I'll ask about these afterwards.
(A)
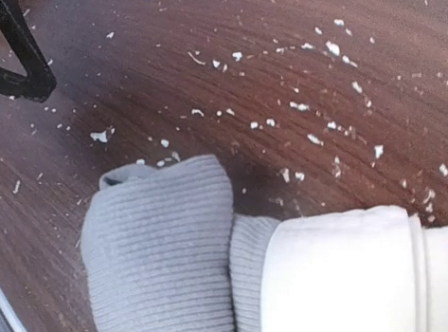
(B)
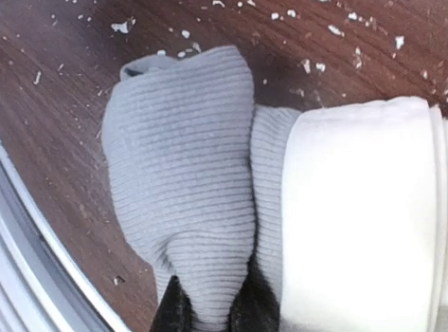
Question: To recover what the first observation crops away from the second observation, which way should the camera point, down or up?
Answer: Down

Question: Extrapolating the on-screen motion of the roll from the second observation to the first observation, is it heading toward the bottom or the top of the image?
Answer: The bottom

